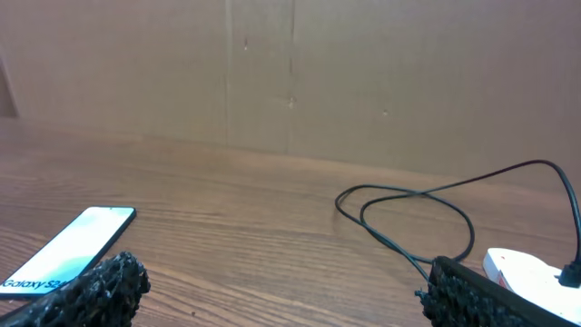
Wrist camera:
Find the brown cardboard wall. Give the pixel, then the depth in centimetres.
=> (x=290, y=73), 59.3cm
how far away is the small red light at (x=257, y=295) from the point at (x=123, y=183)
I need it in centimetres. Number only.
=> Not in view.
